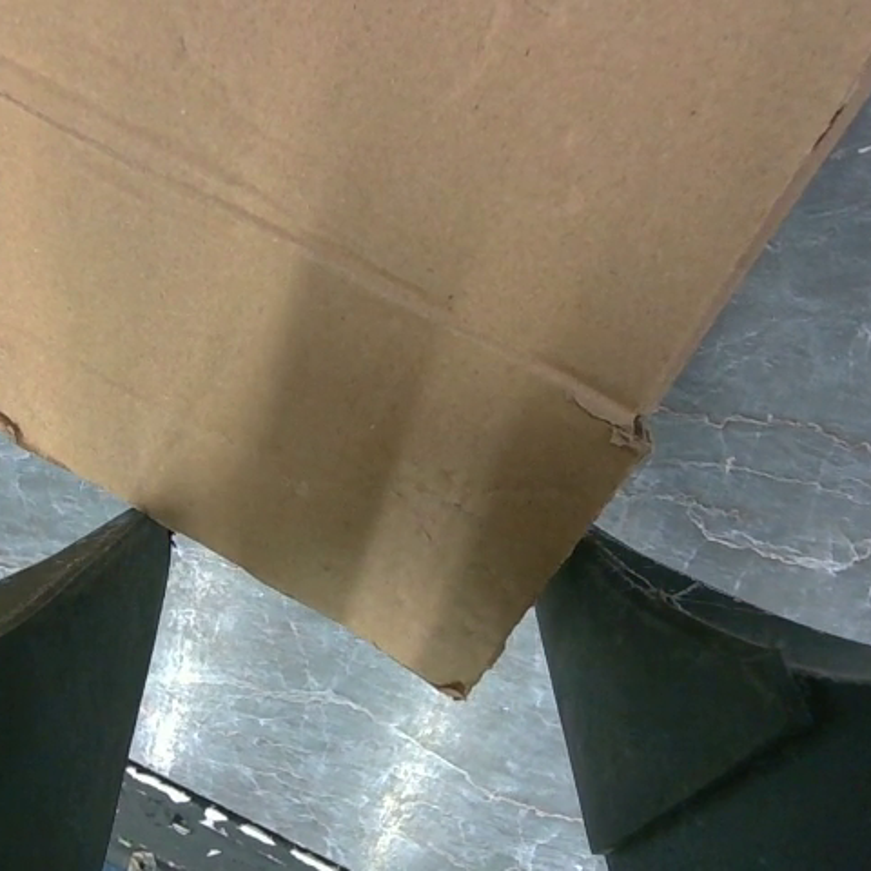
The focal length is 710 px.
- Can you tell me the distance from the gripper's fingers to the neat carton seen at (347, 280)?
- 6.1 centimeters
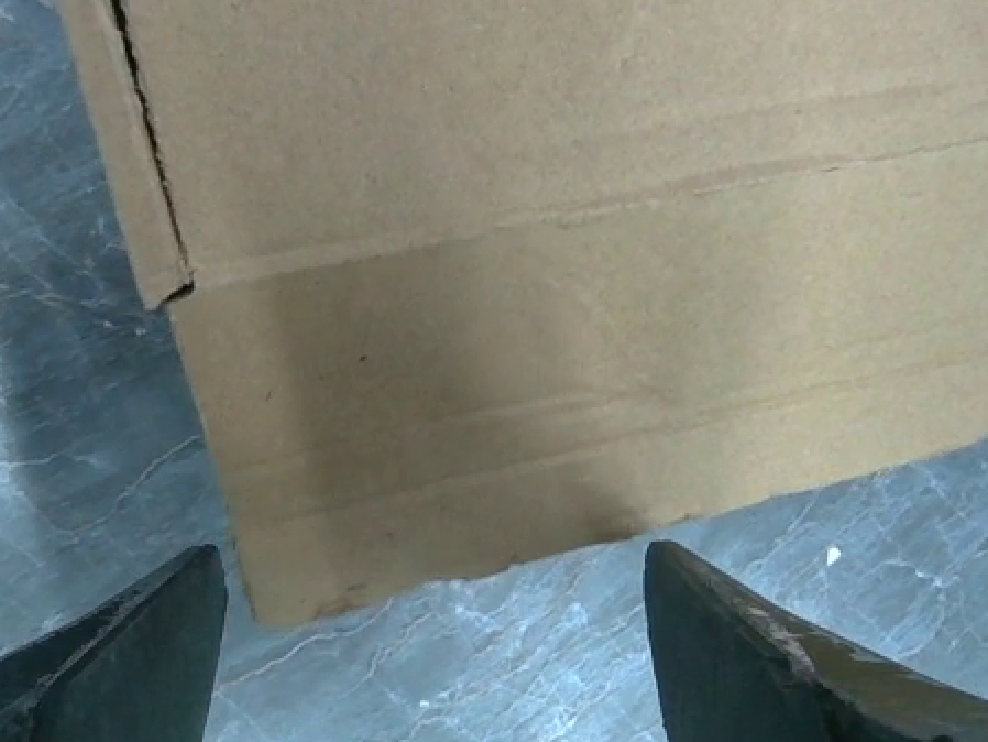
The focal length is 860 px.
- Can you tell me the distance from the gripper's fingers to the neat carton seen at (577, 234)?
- 6.3 centimeters
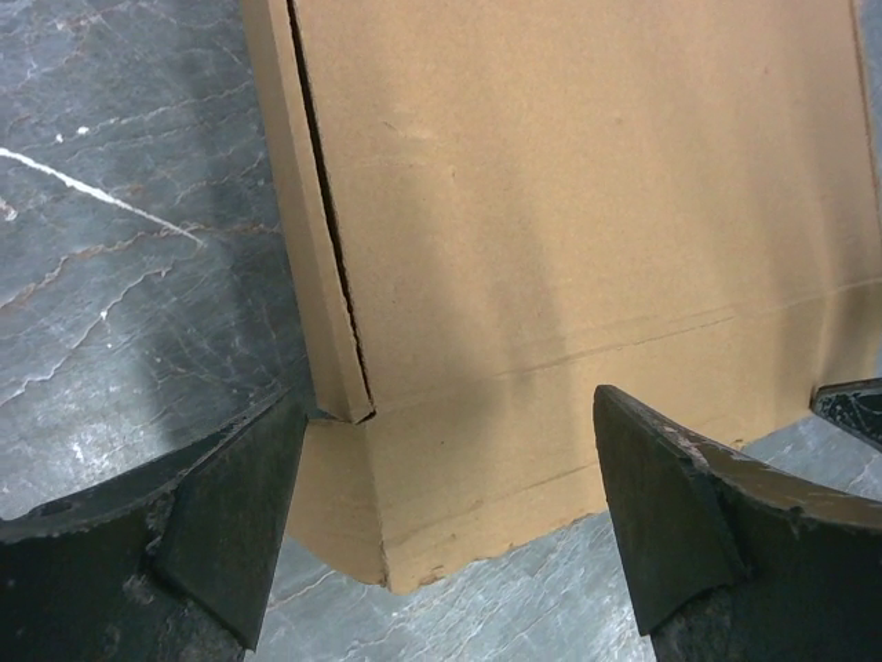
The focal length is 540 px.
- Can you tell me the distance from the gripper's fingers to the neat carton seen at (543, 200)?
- 7.0 centimeters
